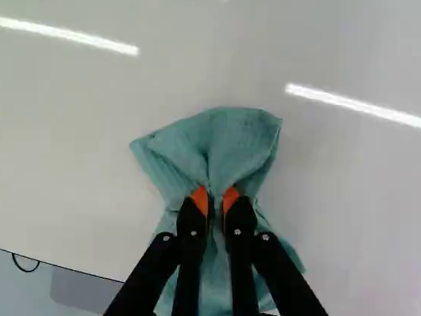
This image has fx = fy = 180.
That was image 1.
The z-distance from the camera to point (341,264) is 20.6 cm.
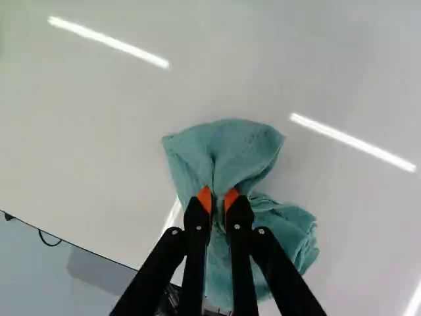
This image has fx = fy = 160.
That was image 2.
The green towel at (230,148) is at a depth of 15.8 cm.
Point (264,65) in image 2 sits 20.8 cm from the camera.
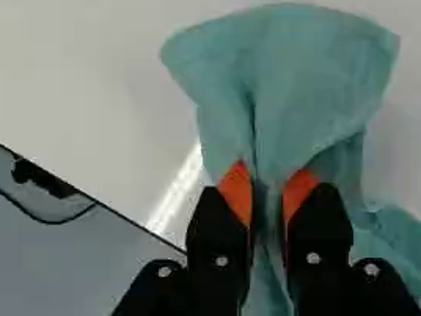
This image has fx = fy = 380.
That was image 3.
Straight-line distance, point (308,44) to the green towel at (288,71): 1.5 cm.
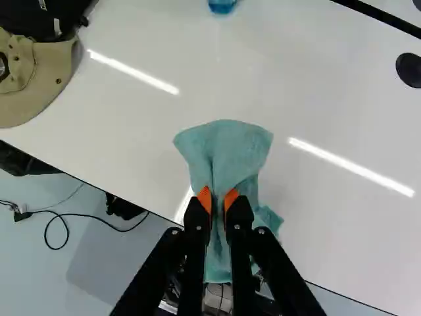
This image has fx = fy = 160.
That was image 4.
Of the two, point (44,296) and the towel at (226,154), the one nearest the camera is the towel at (226,154).
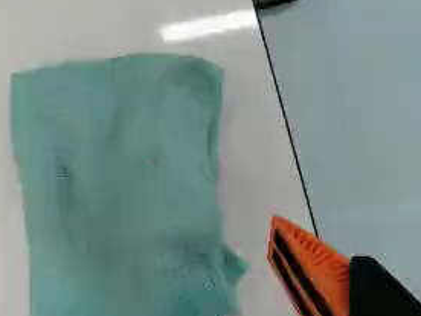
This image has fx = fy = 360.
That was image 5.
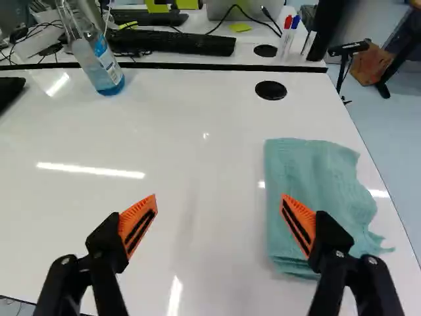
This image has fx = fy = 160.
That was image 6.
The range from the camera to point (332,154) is 29.3 cm.
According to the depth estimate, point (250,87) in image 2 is 20.9 cm from the camera.
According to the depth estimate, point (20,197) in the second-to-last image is 27.4 cm from the camera.
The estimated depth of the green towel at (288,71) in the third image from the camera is 15.5 cm.
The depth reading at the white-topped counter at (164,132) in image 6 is 36.6 cm.
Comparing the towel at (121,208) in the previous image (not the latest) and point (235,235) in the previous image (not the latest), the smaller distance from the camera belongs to the towel at (121,208) in the previous image (not the latest).
